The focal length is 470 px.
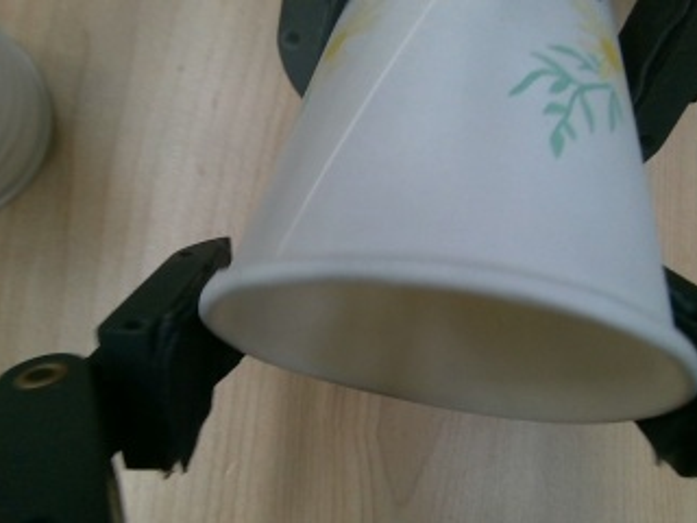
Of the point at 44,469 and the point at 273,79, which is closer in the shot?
the point at 44,469

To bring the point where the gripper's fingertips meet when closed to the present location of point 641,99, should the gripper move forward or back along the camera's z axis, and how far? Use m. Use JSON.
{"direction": "back", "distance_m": 0.025}

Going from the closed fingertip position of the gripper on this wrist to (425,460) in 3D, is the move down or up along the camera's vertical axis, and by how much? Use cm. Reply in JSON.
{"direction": "down", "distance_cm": 5.9}

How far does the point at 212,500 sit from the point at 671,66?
0.162 meters

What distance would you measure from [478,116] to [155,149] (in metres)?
0.134

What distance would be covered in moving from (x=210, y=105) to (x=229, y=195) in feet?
0.108

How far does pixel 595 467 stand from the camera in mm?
160

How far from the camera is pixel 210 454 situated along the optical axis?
14.9 cm

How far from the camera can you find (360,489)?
0.498ft

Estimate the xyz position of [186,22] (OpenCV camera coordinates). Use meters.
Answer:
(-0.058, -0.085, 0.167)

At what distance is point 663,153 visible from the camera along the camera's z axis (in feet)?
0.584

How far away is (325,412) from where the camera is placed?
0.506ft

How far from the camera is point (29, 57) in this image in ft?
0.525

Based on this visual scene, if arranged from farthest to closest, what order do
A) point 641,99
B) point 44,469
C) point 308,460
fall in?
point 308,460, point 641,99, point 44,469

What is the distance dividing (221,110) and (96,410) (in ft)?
0.418

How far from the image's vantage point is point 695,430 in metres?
0.069

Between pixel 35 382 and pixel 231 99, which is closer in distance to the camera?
pixel 35 382

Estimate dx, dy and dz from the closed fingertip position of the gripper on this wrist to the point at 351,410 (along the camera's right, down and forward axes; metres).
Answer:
(-0.011, 0.043, 0.043)

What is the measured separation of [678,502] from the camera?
0.161 meters

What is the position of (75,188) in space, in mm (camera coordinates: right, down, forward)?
(-91, -24, 157)

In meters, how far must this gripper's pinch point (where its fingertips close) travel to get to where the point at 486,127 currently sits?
0.061

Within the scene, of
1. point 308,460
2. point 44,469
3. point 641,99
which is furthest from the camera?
point 308,460

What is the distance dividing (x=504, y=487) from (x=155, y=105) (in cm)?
17.5

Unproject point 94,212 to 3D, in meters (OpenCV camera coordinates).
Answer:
(-0.084, -0.016, 0.156)

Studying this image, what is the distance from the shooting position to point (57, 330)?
15.0 centimetres

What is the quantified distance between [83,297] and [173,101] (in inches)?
2.85

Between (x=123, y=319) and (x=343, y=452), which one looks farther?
(x=343, y=452)
